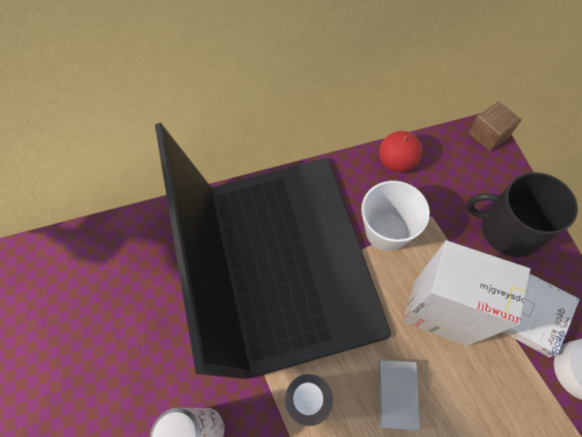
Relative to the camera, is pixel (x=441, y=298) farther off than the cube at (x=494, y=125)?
no
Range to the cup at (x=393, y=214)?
26.1 in
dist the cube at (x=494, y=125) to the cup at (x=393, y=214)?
8.3 in
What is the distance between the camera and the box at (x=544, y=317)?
22.4 in
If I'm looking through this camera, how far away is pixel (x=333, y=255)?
25.0 in
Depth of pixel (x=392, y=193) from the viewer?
24.6 in
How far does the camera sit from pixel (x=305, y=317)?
23.6 in
